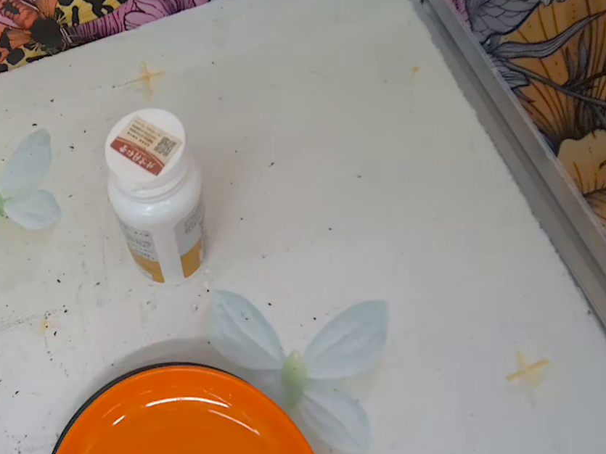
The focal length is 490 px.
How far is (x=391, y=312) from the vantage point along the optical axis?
1.047 feet

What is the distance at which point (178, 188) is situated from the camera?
0.778 feet

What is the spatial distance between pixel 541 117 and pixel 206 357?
0.302 metres

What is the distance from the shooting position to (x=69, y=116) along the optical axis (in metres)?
0.354

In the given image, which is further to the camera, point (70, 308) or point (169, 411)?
point (70, 308)

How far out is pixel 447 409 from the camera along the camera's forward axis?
0.299 metres

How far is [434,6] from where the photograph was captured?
0.497m

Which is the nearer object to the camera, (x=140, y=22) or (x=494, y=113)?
(x=140, y=22)

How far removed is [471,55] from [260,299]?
279 millimetres

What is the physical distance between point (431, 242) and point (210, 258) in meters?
0.135

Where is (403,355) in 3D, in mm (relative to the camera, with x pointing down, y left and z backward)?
(71, -54, -309)

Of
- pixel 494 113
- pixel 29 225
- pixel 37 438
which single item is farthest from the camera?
pixel 494 113

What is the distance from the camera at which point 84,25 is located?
1.304ft

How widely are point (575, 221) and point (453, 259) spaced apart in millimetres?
126

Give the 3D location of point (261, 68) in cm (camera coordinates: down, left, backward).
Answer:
(-10.9, 3.5, -39.0)

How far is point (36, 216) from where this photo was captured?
314 mm

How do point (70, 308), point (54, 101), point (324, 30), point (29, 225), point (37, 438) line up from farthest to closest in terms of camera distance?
point (324, 30) > point (54, 101) > point (29, 225) > point (70, 308) > point (37, 438)

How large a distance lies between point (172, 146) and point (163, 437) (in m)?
0.152

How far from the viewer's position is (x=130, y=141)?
0.737 ft

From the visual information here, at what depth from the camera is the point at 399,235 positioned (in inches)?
13.47

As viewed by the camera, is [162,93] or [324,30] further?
[324,30]

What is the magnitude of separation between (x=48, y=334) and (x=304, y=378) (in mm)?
163

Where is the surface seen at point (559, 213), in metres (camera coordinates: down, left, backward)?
(-0.004, -0.168, -0.424)
